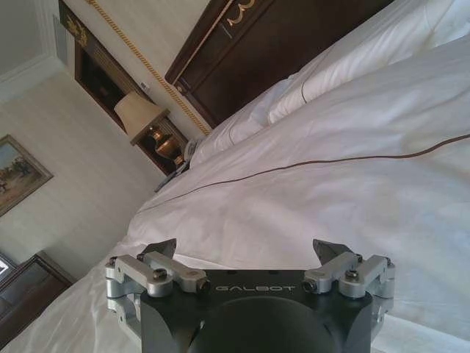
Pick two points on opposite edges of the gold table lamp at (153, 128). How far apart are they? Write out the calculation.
Actual size: about 58.3 cm
Edges: (114, 107), (178, 142)
Size in the image = sqrt((178 - 114)^2 + (142 - 107)^2) = 73 px
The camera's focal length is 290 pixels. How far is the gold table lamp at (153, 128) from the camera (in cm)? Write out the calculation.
Depth = focal length * actual size / size in the image = 290 * 58.3 / 73 = 231.6 cm
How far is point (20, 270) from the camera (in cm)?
250.5
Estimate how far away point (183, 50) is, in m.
1.756
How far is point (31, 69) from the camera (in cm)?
320.2
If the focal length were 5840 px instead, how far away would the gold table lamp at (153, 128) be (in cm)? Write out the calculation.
Depth = focal length * actual size / size in the image = 5840 * 58.3 / 73 = 4664.0 cm
